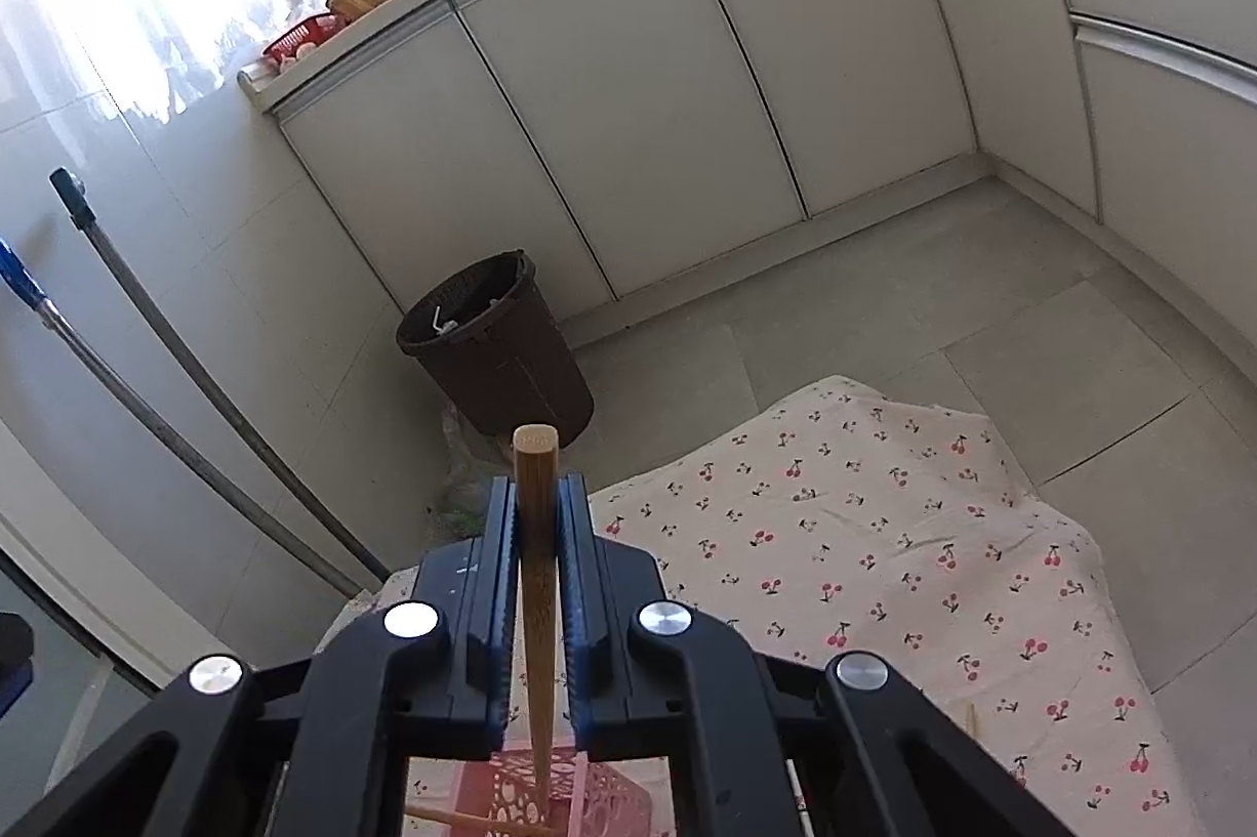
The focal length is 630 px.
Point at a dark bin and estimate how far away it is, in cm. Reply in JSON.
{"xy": [501, 365], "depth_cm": 98.5}
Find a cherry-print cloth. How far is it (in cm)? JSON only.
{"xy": [849, 517], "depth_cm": 39.2}
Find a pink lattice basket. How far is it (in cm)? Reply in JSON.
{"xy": [599, 809], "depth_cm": 25.1}
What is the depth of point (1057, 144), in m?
0.70
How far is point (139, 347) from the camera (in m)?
0.65
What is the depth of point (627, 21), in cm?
94.4
